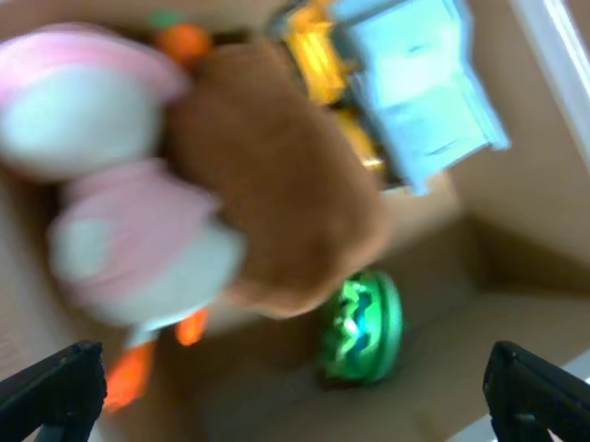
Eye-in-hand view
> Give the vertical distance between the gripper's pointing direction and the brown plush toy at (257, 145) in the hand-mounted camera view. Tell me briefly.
3.6 cm up in the tool frame.
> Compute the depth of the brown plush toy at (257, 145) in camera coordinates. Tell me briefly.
13.3 cm from the camera.
